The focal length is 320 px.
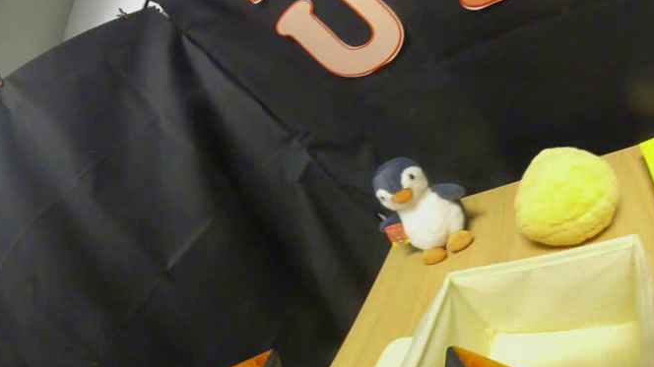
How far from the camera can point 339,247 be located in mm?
1065

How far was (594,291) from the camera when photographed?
201 millimetres

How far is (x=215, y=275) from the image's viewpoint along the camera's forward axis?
0.782 meters

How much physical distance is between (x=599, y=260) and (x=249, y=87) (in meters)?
1.059

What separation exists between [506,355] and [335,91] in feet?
2.591

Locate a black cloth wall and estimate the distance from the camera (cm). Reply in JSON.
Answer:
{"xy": [132, 181], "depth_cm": 74.4}

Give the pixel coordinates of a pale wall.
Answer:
(43,3)

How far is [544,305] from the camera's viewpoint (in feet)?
0.815

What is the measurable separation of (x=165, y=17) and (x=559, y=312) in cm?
144.4

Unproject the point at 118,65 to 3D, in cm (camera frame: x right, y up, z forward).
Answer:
(-67.7, 46.2, 81.9)

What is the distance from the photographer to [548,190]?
0.356 metres

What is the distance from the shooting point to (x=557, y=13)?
398mm

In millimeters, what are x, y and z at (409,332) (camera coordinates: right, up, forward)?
(134, -280, 468)

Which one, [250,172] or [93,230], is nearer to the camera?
[93,230]

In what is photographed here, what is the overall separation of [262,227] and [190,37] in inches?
32.42

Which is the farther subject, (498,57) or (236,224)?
(236,224)

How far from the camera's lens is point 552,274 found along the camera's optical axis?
0.718 ft

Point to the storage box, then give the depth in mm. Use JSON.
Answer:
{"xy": [546, 348], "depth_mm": 257}

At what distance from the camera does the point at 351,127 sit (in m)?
0.913

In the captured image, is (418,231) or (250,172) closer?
(418,231)
